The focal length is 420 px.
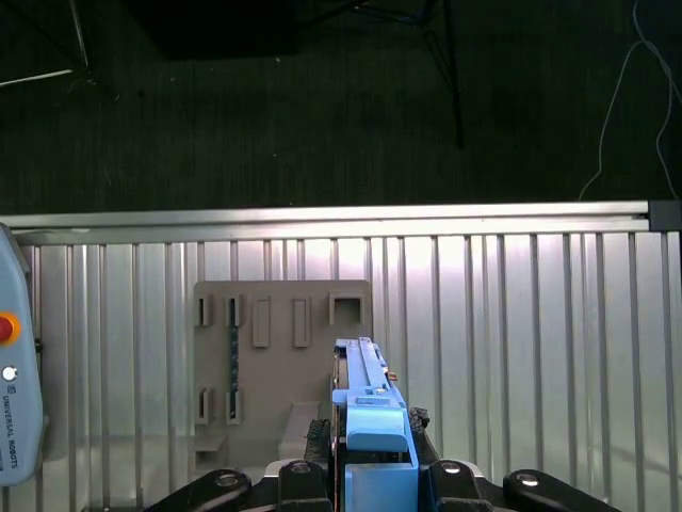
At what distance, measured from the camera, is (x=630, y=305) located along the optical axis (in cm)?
49.8

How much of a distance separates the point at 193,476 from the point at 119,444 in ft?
0.312

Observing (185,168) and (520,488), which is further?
(185,168)

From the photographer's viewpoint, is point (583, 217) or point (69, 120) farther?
point (69, 120)

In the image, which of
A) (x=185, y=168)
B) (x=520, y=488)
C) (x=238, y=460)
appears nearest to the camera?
(x=520, y=488)

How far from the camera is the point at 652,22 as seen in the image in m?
1.345

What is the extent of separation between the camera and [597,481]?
1.619ft

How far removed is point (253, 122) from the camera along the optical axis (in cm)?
129.3

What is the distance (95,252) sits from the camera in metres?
0.501

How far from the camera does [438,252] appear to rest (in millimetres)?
502

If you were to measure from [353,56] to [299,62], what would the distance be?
16.6 centimetres

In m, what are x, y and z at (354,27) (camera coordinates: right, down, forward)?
(0.046, -0.733, 1.309)

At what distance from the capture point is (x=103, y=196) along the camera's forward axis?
50.76 inches

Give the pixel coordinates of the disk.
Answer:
[368,401]

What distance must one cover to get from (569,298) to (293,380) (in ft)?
1.115

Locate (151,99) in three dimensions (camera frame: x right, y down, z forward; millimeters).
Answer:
(-580, -501, 1295)

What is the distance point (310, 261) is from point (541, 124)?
113.8 cm

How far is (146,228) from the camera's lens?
501 millimetres
